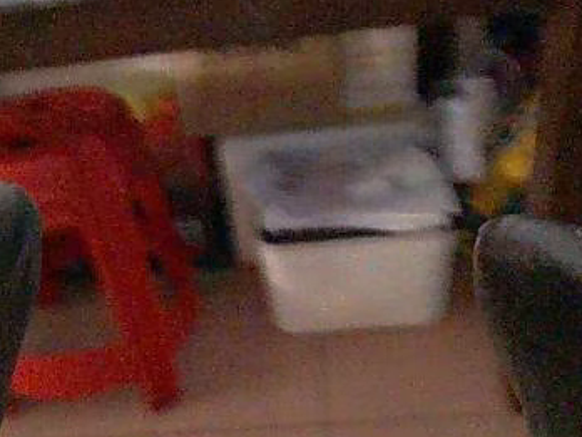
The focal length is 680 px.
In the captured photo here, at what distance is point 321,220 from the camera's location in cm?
107.1

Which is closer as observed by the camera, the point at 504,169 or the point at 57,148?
the point at 57,148

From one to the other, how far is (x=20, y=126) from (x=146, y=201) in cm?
22.9

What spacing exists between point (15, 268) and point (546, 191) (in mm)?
842

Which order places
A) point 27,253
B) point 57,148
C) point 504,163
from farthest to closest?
1. point 504,163
2. point 57,148
3. point 27,253

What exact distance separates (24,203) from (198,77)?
112.7 centimetres

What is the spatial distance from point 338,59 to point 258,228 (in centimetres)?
34.5

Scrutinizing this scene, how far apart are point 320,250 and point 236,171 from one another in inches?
8.89

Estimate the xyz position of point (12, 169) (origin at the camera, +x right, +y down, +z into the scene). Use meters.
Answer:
(-0.377, -0.066, 0.877)

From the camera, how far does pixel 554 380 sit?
8.7 centimetres

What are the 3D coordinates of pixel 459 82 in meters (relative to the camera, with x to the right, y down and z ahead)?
(0.297, -0.244, 1.231)

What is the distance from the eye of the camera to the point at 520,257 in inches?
3.78

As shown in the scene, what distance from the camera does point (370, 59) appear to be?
1.230 m

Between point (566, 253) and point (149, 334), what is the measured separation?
3.299ft

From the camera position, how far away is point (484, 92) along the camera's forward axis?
3.956 feet

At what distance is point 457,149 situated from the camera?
1.190m

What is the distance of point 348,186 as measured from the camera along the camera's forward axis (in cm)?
112.0

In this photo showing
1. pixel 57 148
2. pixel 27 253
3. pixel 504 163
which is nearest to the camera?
pixel 27 253

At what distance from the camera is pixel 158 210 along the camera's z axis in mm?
1104

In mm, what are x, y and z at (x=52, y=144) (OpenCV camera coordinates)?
(-331, -103, 905)

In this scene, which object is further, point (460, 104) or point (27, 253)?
point (460, 104)

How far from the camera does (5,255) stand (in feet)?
0.269
